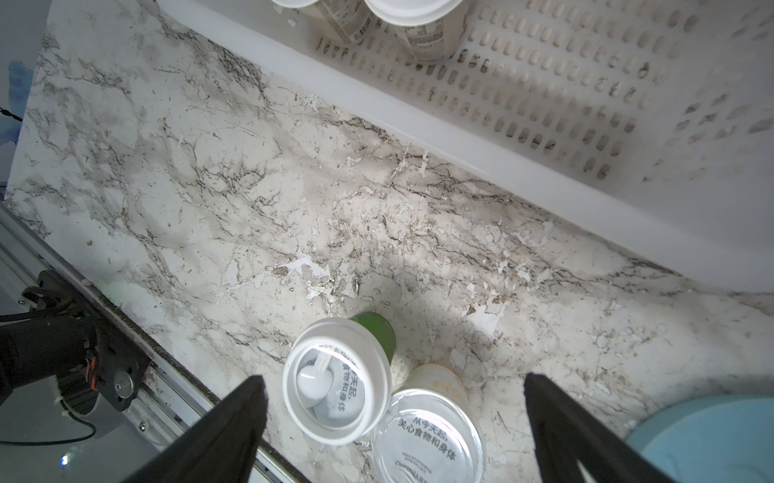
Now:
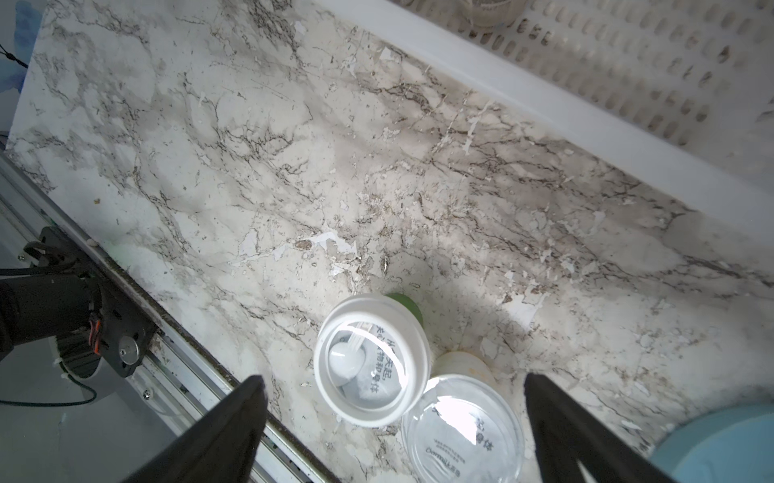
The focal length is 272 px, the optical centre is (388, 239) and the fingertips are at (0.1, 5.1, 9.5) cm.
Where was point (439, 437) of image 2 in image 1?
[406, 450]
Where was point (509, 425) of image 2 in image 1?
[468, 435]
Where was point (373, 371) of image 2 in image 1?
[339, 391]
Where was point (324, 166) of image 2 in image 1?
[295, 196]
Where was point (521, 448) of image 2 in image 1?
[480, 456]
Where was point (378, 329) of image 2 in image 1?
[340, 352]
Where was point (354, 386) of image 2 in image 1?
[324, 406]
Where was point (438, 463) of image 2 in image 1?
[408, 475]
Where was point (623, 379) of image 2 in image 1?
[584, 380]
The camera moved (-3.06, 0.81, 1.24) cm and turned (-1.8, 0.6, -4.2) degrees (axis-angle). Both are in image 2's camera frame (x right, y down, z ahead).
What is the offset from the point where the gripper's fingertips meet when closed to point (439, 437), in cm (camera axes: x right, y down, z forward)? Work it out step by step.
In image 1: (406, 450)
Lens distortion: small
With the camera's turn undone = (406, 450) rotated by (1.8, -0.6, 4.2) degrees = (388, 437)
Parallax in x = 388 - 439 = -51 px
Pixels from centre = 388 - 388 = 0 px
Depth = (focal length × move right - pixels from centre × move ahead) / parallax = (272 × (-3.06) - 0 × 1.24) / (-51) = (-832.32 - 0) / (-51) = -832.32 / (-51) = 16.3 cm
Right of the camera ≈ 3.0 cm
Down from the camera ≈ 11.1 cm
From the fingertips = (right, down, depth) - fingertips = (3.0, 11.1, 16.3) - (0.1, 5.1, 9.5) = (2.9, 6.0, 6.8) cm
Between the fingers? no
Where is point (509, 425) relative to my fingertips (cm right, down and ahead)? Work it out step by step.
In image 1: (468, 435)
Lens distortion: small
With the camera's turn undone = (468, 435) rotated by (1.8, -0.6, 4.2) degrees = (449, 427)
Parallax in x = 449 - 509 = -60 px
Pixels from centre = 449 - 388 = 61 px
Depth = (focal length × move right - pixels from centre × move ahead) / parallax = (272 × (-3.06) - 61 × 1.24) / (-60) = (-832.32 - 75.64) / (-60) = -907.96 / (-60) = 15.1 cm
Right of the camera ≈ 6.7 cm
Down from the camera ≈ 9.7 cm
From the fingertips = (right, down, depth) - fingertips = (6.7, 9.7, 15.1) - (0.1, 5.1, 9.5) = (6.6, 4.6, 5.6) cm
Between the fingers? no
